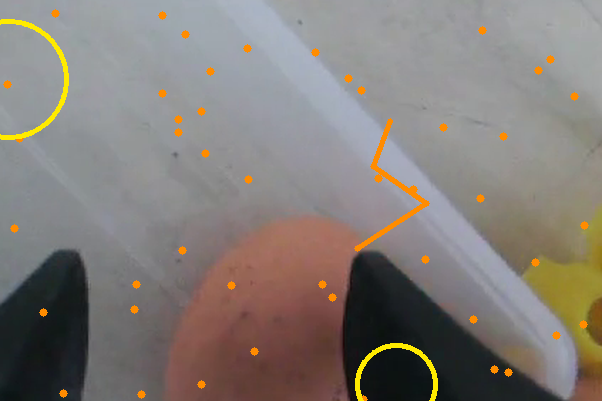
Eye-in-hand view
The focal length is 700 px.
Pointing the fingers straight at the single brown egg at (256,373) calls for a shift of 0.006 metres to the right and 0.016 metres down.
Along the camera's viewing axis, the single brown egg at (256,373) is 0.126 metres out.
